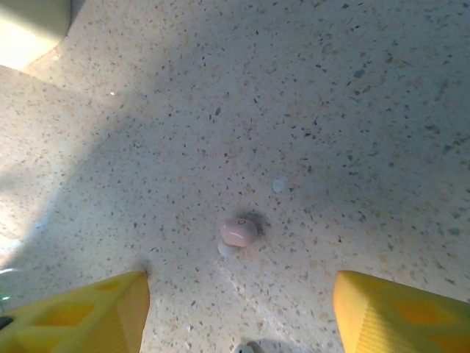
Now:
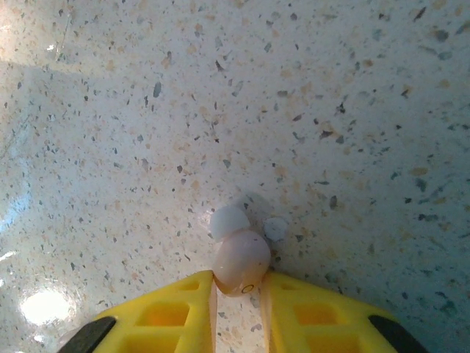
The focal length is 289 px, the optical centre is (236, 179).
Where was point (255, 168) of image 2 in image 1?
[270, 152]
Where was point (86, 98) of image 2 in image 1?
[170, 114]
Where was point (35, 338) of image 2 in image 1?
hidden
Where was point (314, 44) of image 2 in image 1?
[303, 93]
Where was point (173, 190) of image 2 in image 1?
[220, 167]
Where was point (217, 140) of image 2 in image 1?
[250, 138]
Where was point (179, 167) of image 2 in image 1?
[225, 153]
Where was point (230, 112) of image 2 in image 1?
[259, 123]
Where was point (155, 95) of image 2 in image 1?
[216, 114]
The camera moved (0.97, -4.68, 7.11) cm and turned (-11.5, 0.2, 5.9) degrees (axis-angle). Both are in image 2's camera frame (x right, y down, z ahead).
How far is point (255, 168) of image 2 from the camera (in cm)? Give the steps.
In image 1: (270, 152)
Lens distortion: small
With the camera's turn undone = (270, 152) rotated by (11.5, -0.2, -5.9) degrees = (264, 88)
Parallax in y = 88 - 168 = -80 px
Pixels from centre = 88 - 179 = -91 px
Depth = (focal length · move down - pixels from centre · move ahead) / parallax = (289 · (-4.68) - (-91) · 7.11) / (-80) = (-1352.52 - (-647.01)) / (-80) = -705.51 / (-80) = 8.8 cm
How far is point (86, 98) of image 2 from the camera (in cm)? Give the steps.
In image 1: (170, 114)
Lens distortion: small
With the camera's turn undone = (170, 114) rotated by (11.5, -0.2, -5.9) degrees = (155, 57)
Parallax in x = 155 - 86 = 69 px
Pixels from centre = 155 - 236 = -81 px
Depth = (focal length · move right - pixels from centre · move ahead) / parallax = (289 · 0.97 - (-81) · 7.11) / 69 = (280.33 - (-575.91)) / 69 = 856.24 / 69 = 12.4 cm
